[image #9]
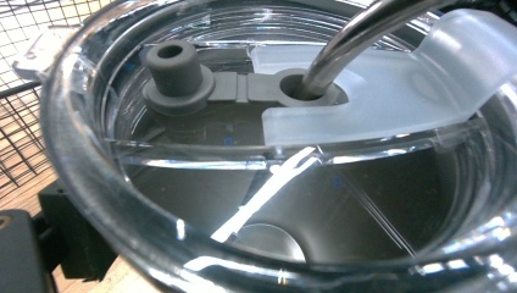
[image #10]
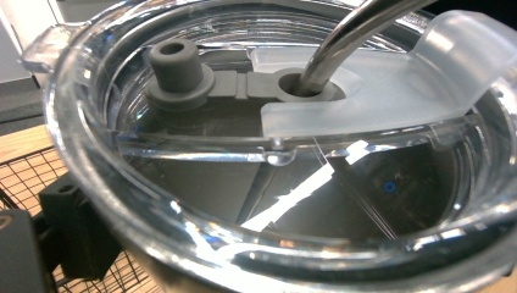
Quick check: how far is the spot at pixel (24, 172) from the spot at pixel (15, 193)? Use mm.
32

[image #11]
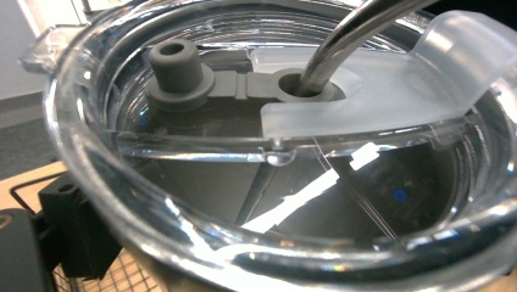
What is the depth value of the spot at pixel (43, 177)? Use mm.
367

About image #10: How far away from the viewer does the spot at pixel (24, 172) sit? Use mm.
324

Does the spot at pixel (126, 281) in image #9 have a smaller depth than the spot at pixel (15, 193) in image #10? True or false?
true

